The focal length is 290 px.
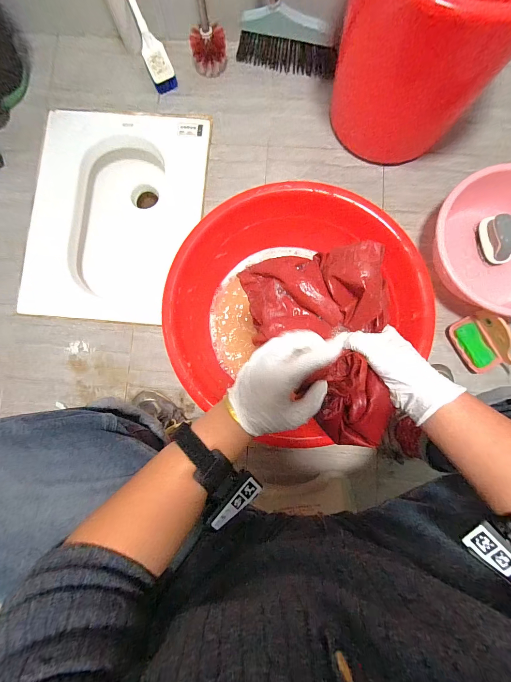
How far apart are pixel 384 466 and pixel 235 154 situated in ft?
2.719

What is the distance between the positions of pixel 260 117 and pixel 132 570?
923mm

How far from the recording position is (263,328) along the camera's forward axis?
344mm

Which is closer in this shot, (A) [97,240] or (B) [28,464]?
(B) [28,464]

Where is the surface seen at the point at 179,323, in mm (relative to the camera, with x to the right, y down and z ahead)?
(-141, -33, 548)

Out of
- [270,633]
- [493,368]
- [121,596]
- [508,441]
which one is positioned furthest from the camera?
[493,368]

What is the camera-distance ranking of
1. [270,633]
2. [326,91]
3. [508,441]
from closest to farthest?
[270,633]
[508,441]
[326,91]

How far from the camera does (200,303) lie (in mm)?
621

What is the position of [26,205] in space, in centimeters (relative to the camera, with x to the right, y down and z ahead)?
(-58.0, -34.4, 74.5)

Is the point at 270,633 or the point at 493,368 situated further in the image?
the point at 493,368

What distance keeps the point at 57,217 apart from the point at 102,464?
0.681 meters

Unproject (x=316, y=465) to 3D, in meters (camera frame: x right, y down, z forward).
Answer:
(0.137, 0.279, 0.663)

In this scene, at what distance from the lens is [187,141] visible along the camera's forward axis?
0.749 meters

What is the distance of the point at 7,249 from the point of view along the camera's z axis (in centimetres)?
72.0

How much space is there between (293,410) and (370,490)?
18.93 inches

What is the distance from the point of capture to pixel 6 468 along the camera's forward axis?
26.3cm

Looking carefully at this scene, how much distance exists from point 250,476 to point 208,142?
2.585 ft

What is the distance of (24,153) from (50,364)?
553mm

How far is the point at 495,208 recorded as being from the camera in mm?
656

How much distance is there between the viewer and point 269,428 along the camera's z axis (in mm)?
311

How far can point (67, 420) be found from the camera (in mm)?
322

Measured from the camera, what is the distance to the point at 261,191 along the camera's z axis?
1.800 ft

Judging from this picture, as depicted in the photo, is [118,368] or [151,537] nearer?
[151,537]
